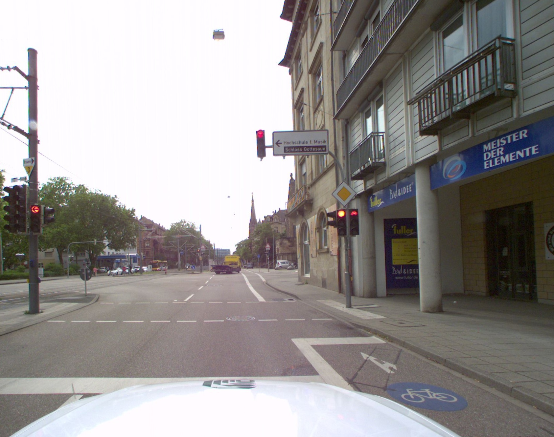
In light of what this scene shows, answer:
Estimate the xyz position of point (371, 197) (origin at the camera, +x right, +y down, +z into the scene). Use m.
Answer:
(3.30, -0.69, 12.67)

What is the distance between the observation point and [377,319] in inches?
312

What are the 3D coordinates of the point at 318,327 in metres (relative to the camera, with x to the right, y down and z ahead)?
(0.88, 2.39, 7.05)

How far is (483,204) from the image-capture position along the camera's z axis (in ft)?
41.2

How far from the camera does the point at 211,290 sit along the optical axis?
17.0 meters

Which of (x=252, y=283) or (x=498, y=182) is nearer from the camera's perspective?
(x=498, y=182)

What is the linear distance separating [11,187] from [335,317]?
982cm

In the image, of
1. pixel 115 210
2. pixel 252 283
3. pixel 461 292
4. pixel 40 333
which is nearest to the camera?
pixel 40 333

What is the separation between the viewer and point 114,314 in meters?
8.41

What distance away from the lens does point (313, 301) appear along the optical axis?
464 inches

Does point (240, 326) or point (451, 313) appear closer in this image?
point (240, 326)

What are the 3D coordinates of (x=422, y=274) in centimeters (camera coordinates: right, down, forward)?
(376, 154, 916)

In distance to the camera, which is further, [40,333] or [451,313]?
[451,313]

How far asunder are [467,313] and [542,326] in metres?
1.66

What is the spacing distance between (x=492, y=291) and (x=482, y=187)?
11.8 ft

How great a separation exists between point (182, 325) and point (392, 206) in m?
9.45

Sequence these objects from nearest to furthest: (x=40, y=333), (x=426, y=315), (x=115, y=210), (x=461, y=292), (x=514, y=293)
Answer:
(x=40, y=333) < (x=426, y=315) < (x=514, y=293) < (x=461, y=292) < (x=115, y=210)

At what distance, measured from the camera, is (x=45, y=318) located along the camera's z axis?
740cm

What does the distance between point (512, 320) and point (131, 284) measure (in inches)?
822

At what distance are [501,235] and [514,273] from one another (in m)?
2.40

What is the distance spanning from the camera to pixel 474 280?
12743 mm

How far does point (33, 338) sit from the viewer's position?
5.24 m

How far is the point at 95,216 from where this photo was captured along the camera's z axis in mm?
62100
